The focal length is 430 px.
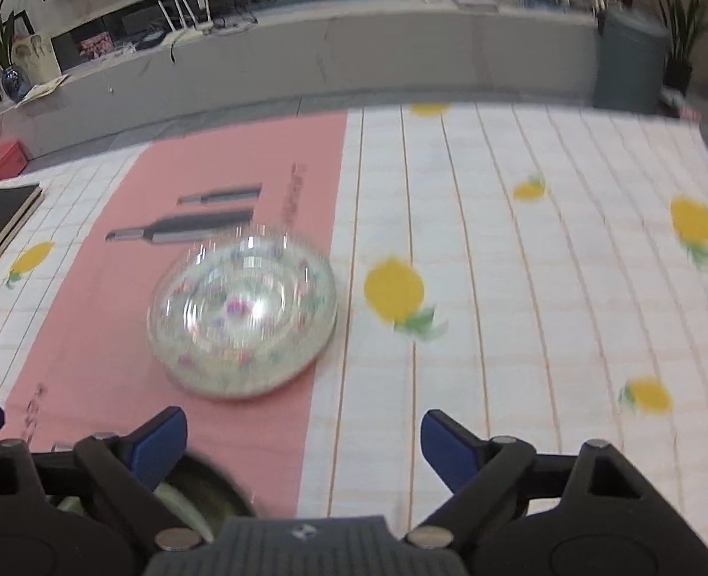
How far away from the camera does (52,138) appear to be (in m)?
1.51

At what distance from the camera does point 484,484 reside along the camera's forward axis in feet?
0.24

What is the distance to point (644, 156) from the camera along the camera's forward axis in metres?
0.44

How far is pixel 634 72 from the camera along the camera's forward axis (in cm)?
105.8

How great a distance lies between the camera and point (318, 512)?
23.8cm

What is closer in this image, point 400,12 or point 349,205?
point 349,205

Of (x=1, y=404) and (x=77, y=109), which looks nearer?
(x=1, y=404)

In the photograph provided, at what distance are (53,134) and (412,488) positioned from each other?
2.02 m

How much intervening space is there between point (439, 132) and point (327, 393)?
0.35 m

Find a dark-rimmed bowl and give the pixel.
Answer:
(197, 495)

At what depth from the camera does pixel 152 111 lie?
57.82 inches

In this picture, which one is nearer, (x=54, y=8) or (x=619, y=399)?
(x=619, y=399)

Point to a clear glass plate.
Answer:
(243,322)

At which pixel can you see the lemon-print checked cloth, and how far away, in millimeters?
(514, 299), 327 millimeters

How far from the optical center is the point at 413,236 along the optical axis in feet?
1.25

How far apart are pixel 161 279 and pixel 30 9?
198.2 cm

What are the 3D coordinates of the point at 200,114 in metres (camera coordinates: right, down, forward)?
(-0.574, -0.678, 1.491)

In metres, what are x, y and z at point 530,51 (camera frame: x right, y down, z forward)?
(0.640, -0.831, 1.265)

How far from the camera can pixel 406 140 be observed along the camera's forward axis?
483mm

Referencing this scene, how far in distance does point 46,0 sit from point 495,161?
2001 mm
